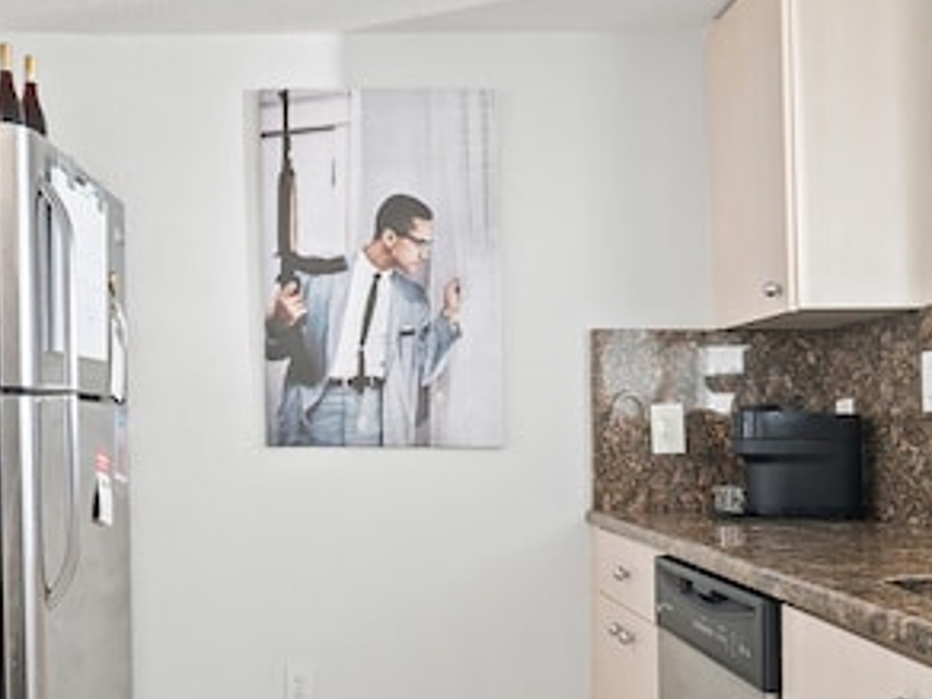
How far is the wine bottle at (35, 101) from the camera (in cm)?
243.2
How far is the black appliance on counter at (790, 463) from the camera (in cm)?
253.5
